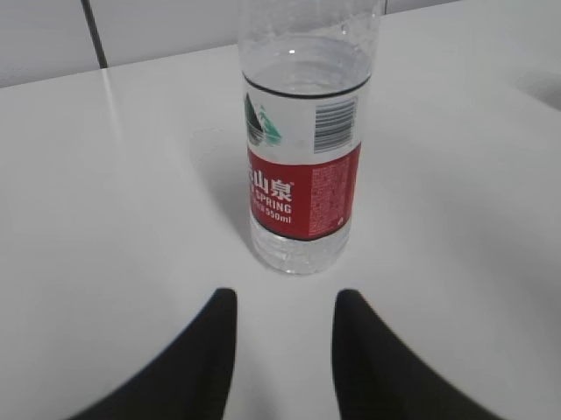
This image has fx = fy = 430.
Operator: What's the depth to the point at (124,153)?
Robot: 358 mm
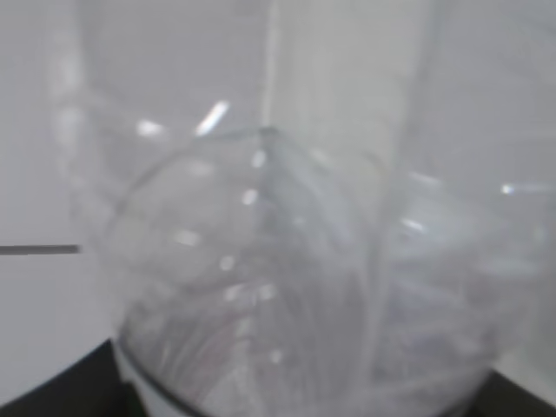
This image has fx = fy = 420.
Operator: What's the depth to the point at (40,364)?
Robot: 326 mm
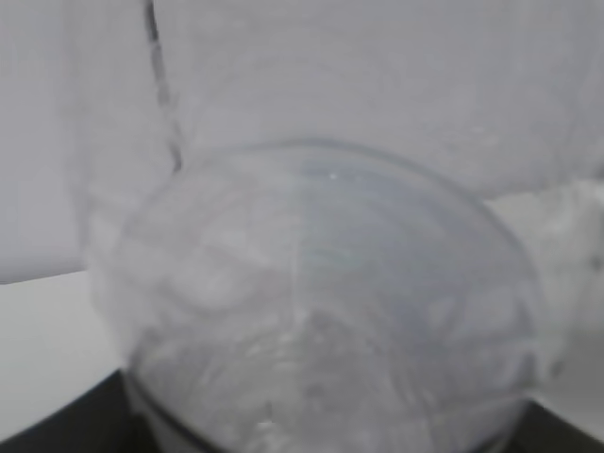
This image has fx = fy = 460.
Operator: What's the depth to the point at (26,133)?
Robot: 318 mm
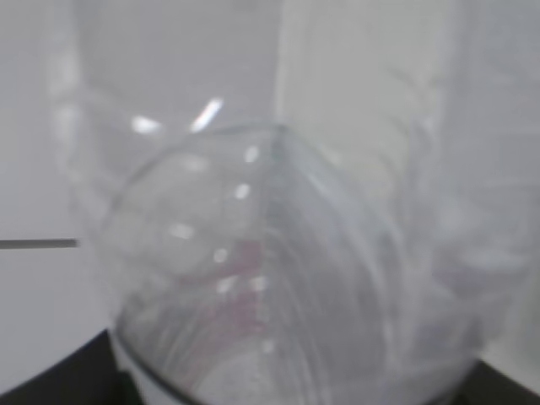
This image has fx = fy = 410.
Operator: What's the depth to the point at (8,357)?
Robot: 323 mm
